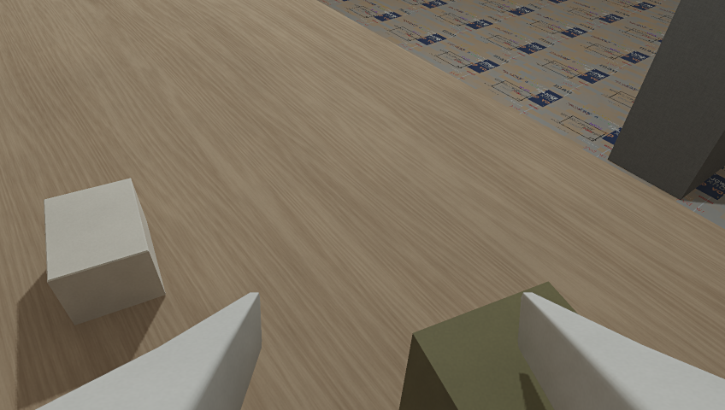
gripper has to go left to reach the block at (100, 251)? Yes.
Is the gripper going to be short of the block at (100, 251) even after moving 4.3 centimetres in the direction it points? Yes.
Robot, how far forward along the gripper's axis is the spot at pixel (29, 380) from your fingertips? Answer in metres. 0.041 metres forward.
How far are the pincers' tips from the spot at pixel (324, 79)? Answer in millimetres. Around 267 millimetres, I'd say.
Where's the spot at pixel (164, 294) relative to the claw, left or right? Pretty sure it's left.
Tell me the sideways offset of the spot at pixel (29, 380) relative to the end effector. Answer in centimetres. From here, 13.5 centimetres to the left.
